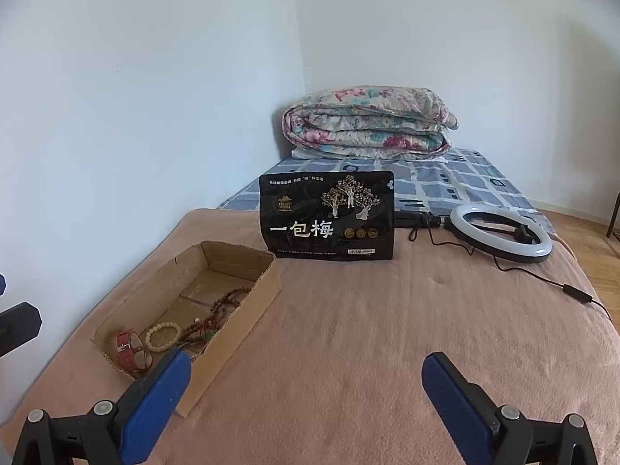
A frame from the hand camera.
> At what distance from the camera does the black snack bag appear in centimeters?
Depth: 47.2 centimeters.
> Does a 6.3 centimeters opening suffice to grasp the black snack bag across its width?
No.
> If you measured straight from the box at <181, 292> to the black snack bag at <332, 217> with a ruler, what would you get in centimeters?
I get 28.9 centimeters.
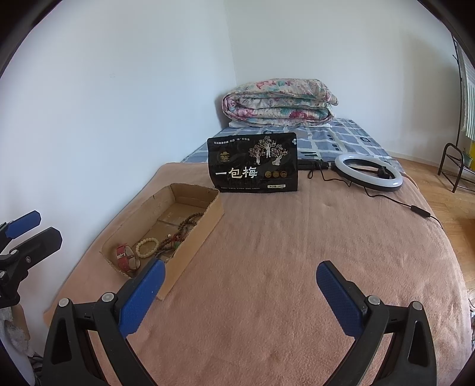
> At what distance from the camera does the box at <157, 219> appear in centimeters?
Depth: 43.7 centimeters.
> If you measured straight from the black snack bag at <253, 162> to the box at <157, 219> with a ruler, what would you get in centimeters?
I get 28.7 centimeters.
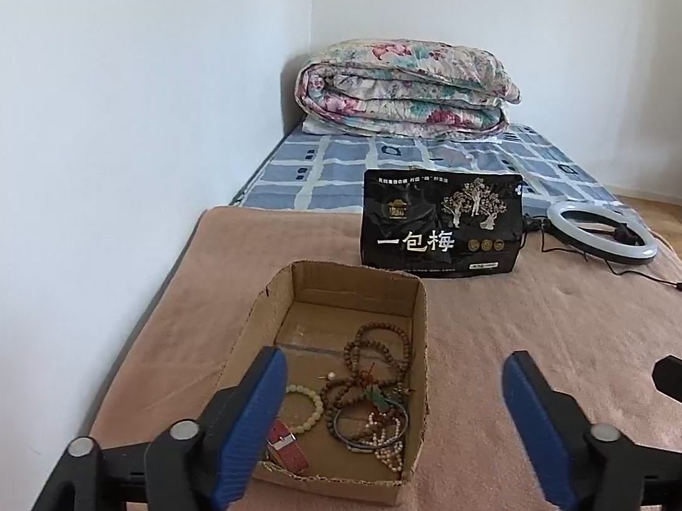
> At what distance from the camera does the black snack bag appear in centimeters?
Depth: 53.8 centimeters.
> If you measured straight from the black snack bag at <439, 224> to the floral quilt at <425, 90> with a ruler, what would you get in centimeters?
I get 79.3 centimeters.
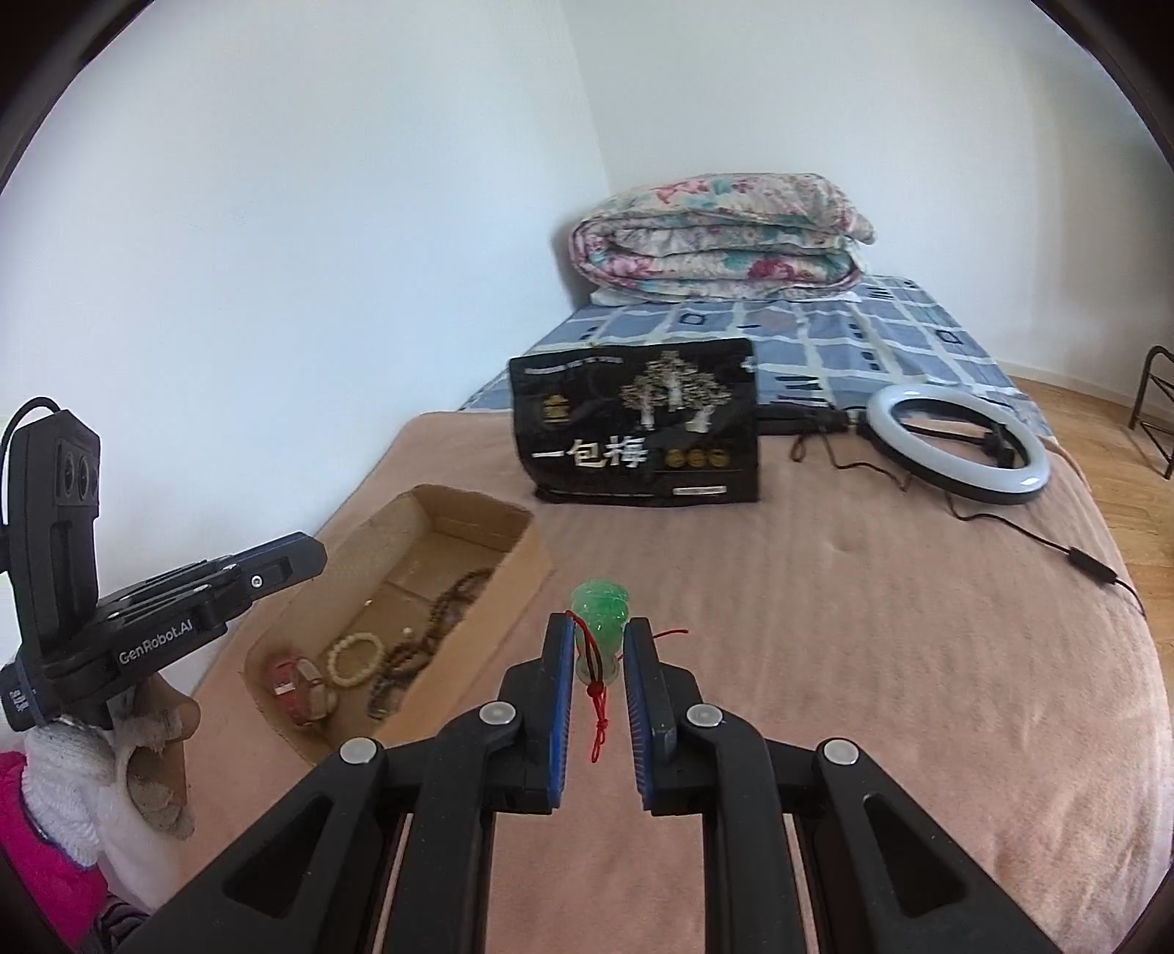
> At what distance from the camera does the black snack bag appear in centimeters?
Depth: 41.2 centimeters.
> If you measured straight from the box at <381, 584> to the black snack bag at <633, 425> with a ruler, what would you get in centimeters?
I get 29.1 centimeters.
